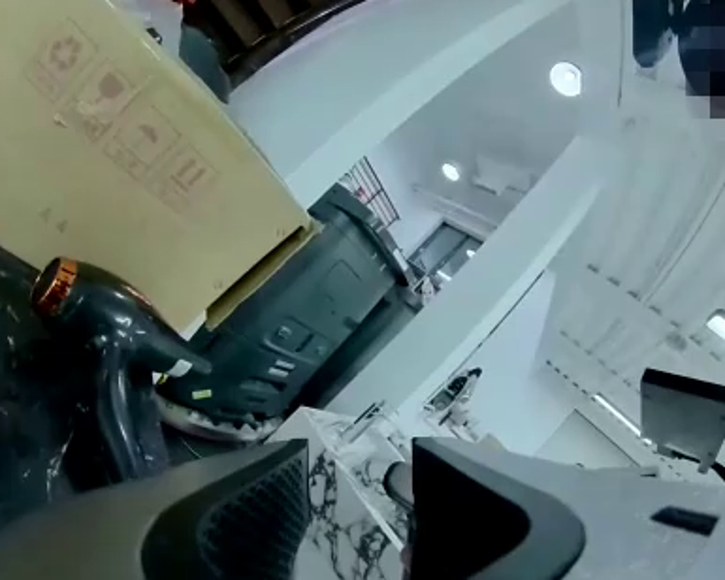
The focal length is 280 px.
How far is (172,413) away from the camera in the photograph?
2.624 ft

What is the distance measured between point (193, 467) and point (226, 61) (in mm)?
2531

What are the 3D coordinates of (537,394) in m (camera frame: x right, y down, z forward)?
(3.034, 1.793, 4.260)

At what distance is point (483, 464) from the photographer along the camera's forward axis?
8.0 cm

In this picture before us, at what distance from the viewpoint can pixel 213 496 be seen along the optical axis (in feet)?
0.20

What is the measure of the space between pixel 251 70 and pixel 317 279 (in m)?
1.98

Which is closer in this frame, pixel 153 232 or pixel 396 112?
pixel 153 232

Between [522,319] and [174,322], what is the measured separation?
15.718 ft

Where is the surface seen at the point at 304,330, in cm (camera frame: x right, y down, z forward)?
(-20.7, 14.2, 98.5)

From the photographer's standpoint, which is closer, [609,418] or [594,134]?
[594,134]

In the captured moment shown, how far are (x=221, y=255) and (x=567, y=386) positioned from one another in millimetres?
5546

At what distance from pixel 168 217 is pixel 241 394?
83.5 cm

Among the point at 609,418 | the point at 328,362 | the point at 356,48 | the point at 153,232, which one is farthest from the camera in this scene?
the point at 609,418

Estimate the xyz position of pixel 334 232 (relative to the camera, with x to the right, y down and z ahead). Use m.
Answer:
(-0.091, -0.185, 0.901)

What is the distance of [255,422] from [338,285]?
0.67m

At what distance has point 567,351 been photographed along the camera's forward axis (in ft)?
11.89

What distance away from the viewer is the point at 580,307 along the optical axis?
2.77 meters

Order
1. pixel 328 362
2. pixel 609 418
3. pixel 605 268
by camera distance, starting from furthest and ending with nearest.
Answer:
pixel 609 418 → pixel 605 268 → pixel 328 362

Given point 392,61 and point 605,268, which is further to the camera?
point 605,268

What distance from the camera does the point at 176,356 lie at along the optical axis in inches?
11.46

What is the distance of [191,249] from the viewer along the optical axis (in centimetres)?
33.6

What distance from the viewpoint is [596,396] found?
3633 millimetres

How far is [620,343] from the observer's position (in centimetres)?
254.3
